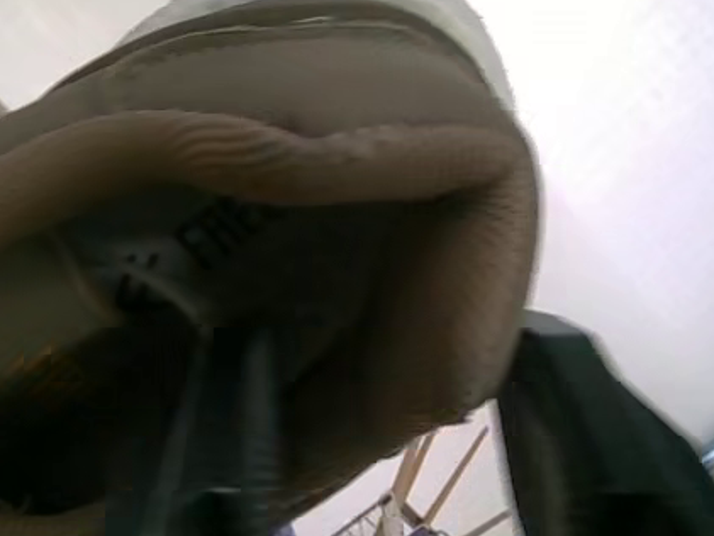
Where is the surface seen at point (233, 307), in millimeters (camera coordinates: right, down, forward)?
(-18, 6, 93)

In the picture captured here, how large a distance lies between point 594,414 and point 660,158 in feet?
2.51

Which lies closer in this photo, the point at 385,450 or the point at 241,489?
the point at 241,489

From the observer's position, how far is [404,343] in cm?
8.0

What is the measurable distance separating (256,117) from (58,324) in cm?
5.1

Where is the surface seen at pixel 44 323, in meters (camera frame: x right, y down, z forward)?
(-0.046, 0.008, 0.093)

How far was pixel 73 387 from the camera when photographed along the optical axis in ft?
0.32

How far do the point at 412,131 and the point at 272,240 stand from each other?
31mm

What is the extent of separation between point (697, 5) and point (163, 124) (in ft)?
2.54

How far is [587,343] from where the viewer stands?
0.264 feet

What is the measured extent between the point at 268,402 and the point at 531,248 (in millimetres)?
35

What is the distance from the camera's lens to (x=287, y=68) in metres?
0.07

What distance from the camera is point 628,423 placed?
72 mm

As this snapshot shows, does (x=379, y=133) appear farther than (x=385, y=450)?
No

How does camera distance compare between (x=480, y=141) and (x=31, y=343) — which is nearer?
(x=480, y=141)

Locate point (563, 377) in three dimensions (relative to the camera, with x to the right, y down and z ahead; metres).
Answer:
(0.023, 0.012, 0.074)

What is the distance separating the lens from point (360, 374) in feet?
0.29

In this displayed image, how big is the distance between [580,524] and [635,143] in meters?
0.76

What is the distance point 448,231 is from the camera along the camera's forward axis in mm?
73

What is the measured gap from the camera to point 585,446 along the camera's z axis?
2.73 inches

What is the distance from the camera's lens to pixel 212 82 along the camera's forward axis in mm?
73
